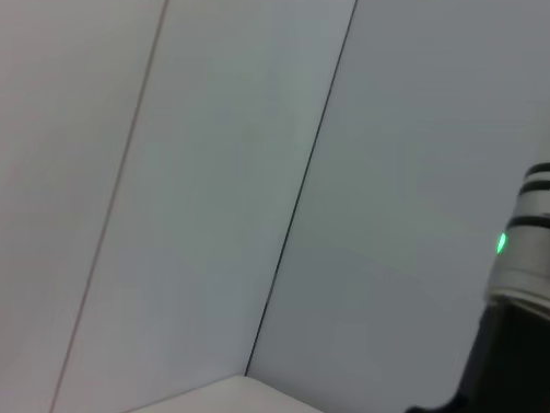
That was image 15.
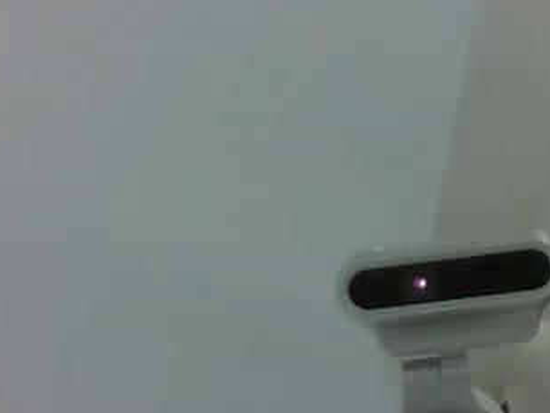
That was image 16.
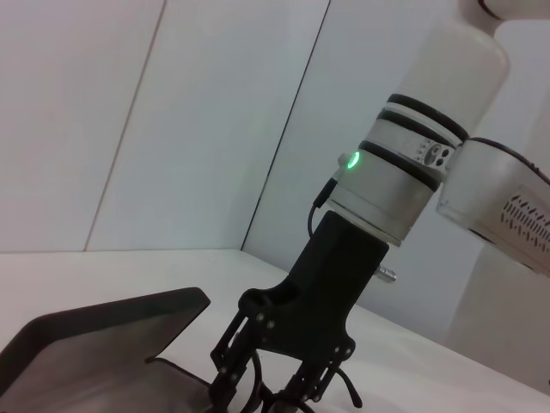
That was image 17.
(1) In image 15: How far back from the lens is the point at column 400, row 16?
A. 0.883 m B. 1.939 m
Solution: A
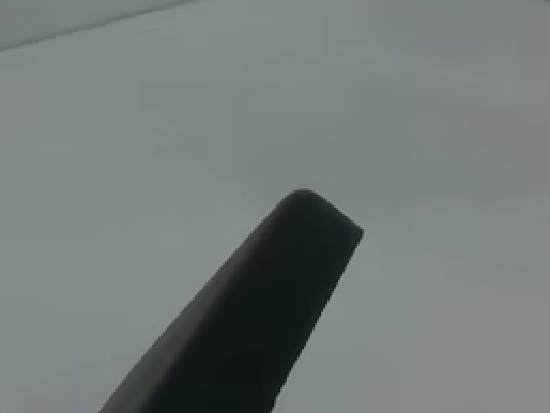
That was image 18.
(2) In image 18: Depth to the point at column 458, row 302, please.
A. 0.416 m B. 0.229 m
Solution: A
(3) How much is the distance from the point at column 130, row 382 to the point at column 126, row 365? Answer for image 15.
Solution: 0.027 m
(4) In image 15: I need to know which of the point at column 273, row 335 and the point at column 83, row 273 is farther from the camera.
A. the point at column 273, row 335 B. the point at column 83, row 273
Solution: A
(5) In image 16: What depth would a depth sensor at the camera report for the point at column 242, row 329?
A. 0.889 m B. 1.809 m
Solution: A
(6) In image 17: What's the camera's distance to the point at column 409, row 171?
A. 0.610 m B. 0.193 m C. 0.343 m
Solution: C
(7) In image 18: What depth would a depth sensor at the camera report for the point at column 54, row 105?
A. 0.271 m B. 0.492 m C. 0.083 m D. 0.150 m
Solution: B
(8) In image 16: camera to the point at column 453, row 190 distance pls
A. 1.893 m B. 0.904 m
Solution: B
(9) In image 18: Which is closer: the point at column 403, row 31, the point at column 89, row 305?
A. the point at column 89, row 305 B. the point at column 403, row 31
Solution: A
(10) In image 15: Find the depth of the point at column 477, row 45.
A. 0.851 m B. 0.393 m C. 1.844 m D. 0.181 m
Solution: A
